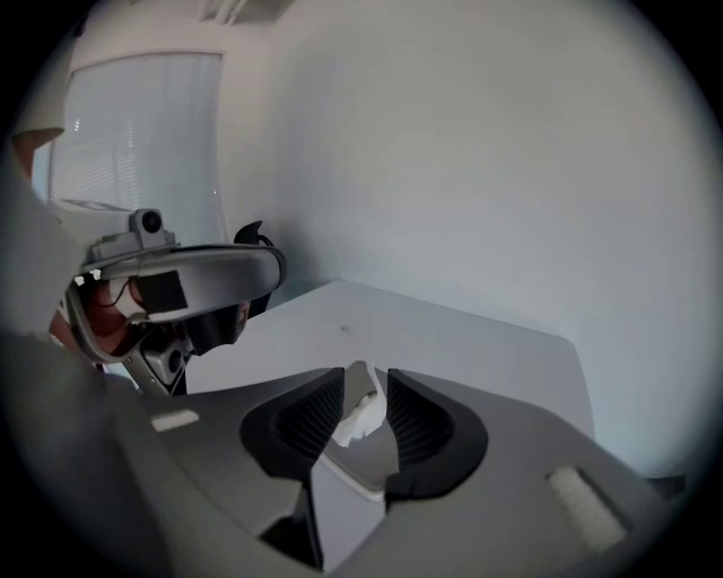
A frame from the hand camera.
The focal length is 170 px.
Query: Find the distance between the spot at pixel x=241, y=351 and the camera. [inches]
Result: 14.4 inches
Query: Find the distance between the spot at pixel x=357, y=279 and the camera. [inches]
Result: 27.7 inches
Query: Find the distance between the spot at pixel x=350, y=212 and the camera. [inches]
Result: 23.5 inches
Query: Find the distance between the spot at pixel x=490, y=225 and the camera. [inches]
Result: 13.7 inches
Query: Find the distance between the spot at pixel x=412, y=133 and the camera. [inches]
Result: 14.2 inches
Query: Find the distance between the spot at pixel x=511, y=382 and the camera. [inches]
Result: 9.6 inches
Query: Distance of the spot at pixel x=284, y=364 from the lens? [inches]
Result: 13.3 inches
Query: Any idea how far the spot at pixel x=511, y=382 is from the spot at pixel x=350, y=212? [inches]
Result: 26.4 inches
